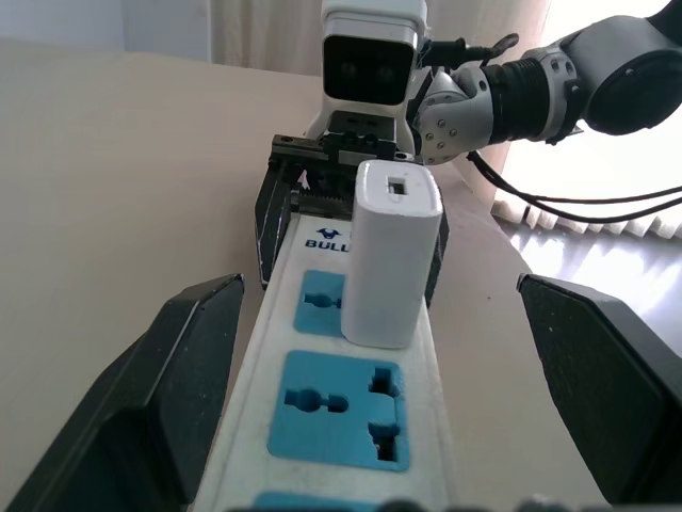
true width of the white charger = 2.1 cm.
the white charger length estimate = 5.7 cm.
